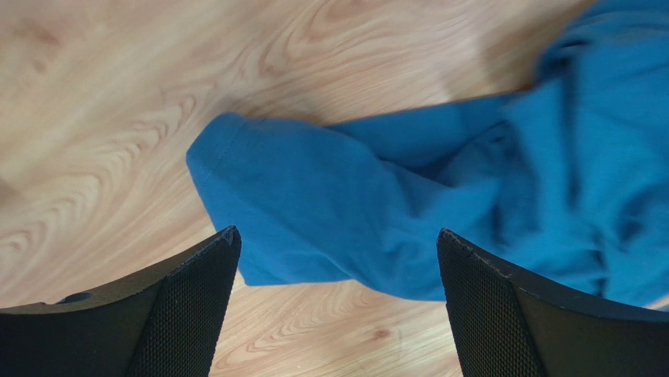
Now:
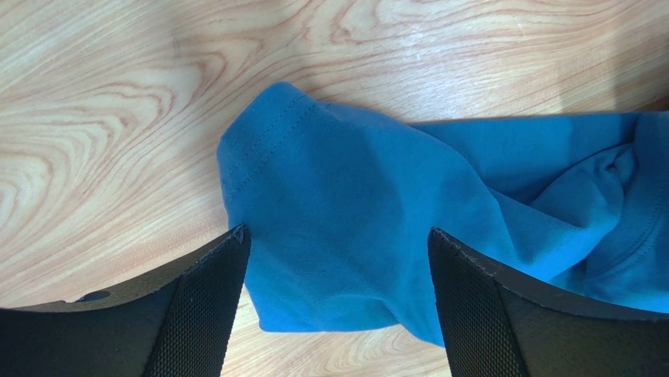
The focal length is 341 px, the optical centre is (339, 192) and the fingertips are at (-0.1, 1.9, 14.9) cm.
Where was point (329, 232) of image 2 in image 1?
[267, 205]
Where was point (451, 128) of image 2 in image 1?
[361, 124]
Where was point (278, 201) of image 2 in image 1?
[231, 190]
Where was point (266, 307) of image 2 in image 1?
[243, 268]
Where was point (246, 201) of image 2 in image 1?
[211, 193]
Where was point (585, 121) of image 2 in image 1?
[469, 105]
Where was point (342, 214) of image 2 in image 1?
[273, 192]
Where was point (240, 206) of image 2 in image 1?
[209, 198]
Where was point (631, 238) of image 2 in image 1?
[512, 194]
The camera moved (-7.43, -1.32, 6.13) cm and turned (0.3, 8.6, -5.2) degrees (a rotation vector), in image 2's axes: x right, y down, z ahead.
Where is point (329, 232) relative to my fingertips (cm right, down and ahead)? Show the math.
Same point in image 1: (267, 205)
Lens distortion: small
Corrected for the turn = (267, 205) rotated by (-0.3, -8.6, 5.2) degrees = (210, 198)
Parallax in x = 210 - 329 = -119 px
Pixels from centre = 210 - 339 = -129 px
Depth = (focal length * move right - pixels from centre * move ahead) / parallax = (341 * (-7.43) - (-129) * 6.13) / (-119) = (-2533.63 - (-790.77)) / (-119) = -1742.86 / (-119) = 14.6 cm
Right of the camera = (x - centre x) * depth / focal length = (329 - 339) * 14.6 / 341 = -0.4 cm
Down from the camera = (y - centre y) * depth / focal length = (232 - 192) * 14.6 / 341 = 1.7 cm
From the fingertips = (right, down, depth) - fingertips = (-0.4, 1.7, 14.6) - (-0.1, 1.9, 14.9) = (-0.3, -0.2, -0.3) cm
If I closed now, would that point be between the fingertips? yes
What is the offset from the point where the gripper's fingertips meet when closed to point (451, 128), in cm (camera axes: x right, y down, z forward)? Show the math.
Same point in image 1: (361, 124)
Lens distortion: small
Corrected for the turn = (361, 124) rotated by (-0.3, -8.6, 5.2) degrees = (316, 126)
Parallax in x = 316 - 451 = -135 px
Pixels from centre = 316 - 339 = -23 px
Depth = (focal length * move right - pixels from centre * move ahead) / parallax = (341 * (-7.43) - (-23) * 6.13) / (-135) = (-2533.63 - (-140.99)) / (-135) = -2392.64 / (-135) = 17.7 cm
Right of the camera = (x - centre x) * depth / focal length = (451 - 339) * 17.7 / 341 = 5.8 cm
Down from the camera = (y - centre y) * depth / focal length = (128 - 192) * 17.7 / 341 = -3.3 cm
From the fingertips = (right, down, depth) - fingertips = (5.8, -3.3, 17.7) - (-0.1, 1.9, 14.9) = (5.9, -5.2, 2.8) cm
If I closed now, would that point be between the fingertips? no
